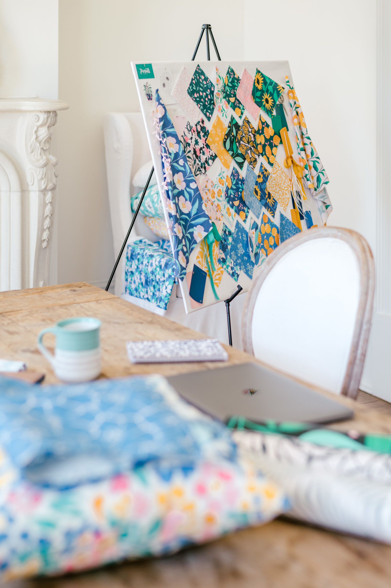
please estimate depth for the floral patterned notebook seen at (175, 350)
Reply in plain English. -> Seen from the camera, the floral patterned notebook seen at (175, 350) lies at a depth of 61.8 inches.
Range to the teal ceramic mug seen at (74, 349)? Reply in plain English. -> The teal ceramic mug seen at (74, 349) lies at roughly 56.6 inches from the camera.
